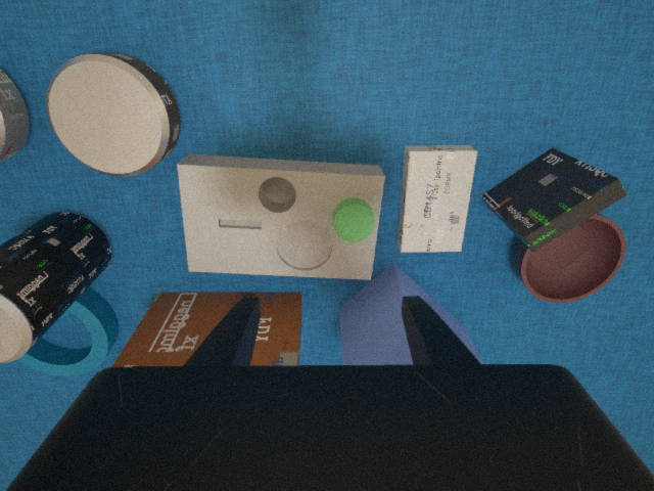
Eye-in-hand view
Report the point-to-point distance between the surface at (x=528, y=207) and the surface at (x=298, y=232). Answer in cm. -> 18
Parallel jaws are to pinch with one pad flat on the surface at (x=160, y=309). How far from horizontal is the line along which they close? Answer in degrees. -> 0
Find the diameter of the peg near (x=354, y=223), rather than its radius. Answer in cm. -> 3
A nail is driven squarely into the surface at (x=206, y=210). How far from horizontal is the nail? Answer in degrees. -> 90
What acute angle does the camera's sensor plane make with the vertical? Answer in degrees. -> 63
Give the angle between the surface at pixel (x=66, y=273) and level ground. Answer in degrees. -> 90
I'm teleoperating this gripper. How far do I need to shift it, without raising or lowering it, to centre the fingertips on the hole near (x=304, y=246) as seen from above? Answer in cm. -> 6
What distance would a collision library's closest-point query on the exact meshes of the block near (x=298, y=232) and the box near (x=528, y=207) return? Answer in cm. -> 9
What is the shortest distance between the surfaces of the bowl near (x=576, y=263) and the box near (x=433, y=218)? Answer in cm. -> 5
